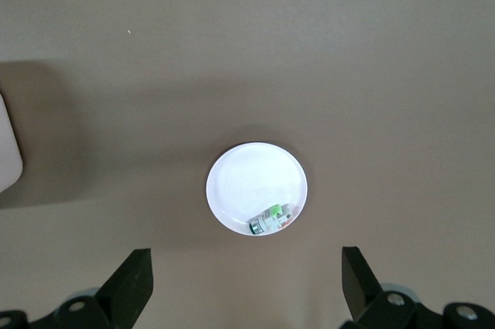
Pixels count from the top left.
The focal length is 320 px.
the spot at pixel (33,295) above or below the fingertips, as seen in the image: below
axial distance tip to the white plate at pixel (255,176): 42.8cm
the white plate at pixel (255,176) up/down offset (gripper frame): down by 6.4cm
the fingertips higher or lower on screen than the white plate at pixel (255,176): lower
